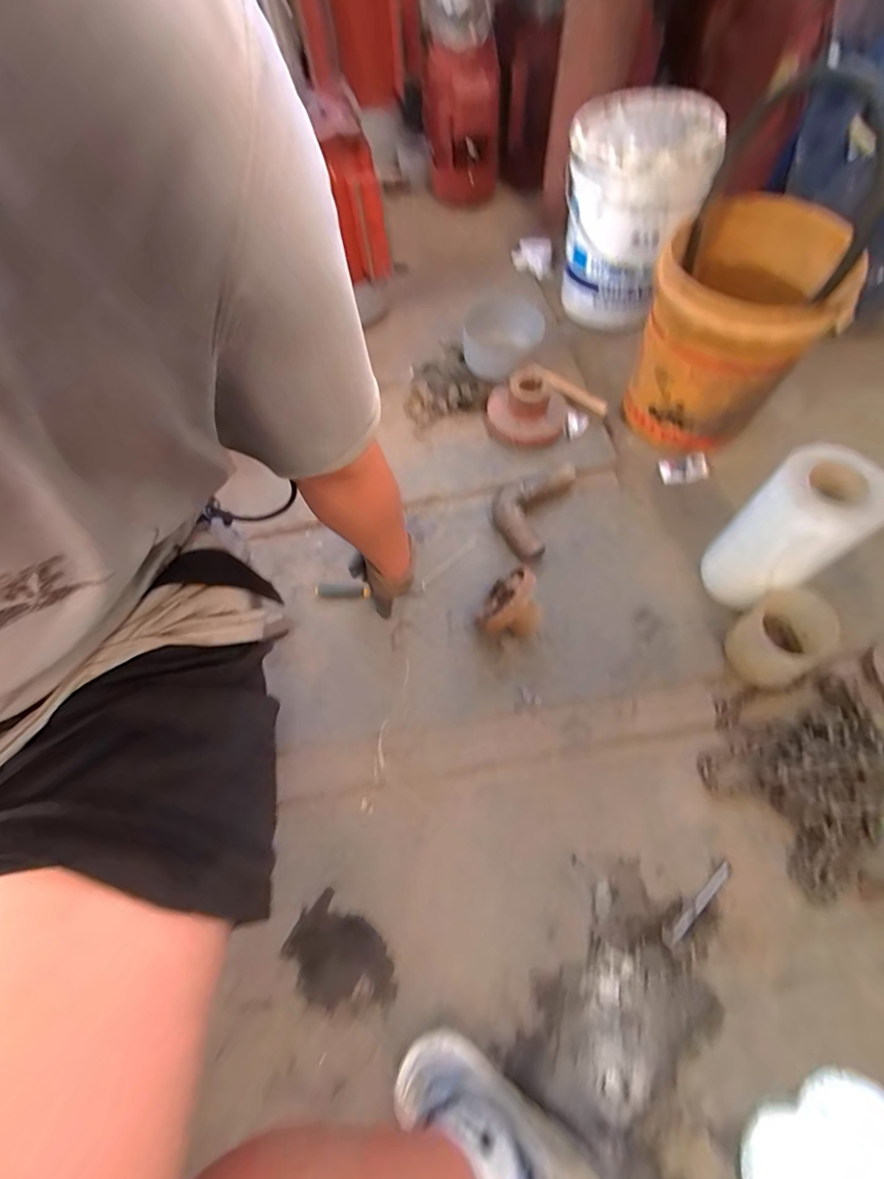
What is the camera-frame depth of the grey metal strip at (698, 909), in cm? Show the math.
Opposite edges: (729, 863), (668, 944)
Actual size parallel to the image plane ≈ 13.7 cm
Size in pixels = √((729 − 668)² + (944 − 863)²) = 101 px
Focal length ≈ 480 px
Depth = focal length × actual size ÷ size in pixels = 480 × 13.7 ÷ 101 = 65.1 cm
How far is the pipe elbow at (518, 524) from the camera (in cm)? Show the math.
Opposite edges: (566, 464), (523, 563)
Actual size parallel to the image plane ≈ 20.2 cm
Size in pixels = √((566 − 523)² + (563 − 464)²) = 108 px
Depth = focal length × actual size ÷ size in pixels = 480 × 20.2 ÷ 108 = 89.8 cm
